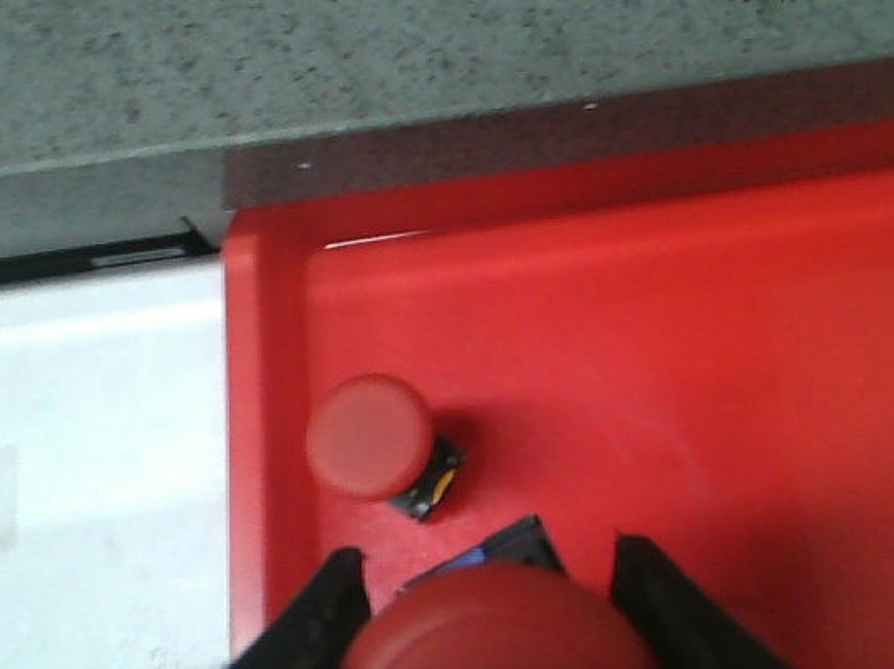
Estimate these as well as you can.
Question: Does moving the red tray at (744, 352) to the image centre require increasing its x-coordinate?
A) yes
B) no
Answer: B)

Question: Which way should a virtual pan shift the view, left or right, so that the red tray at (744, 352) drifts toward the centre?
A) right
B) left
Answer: A)

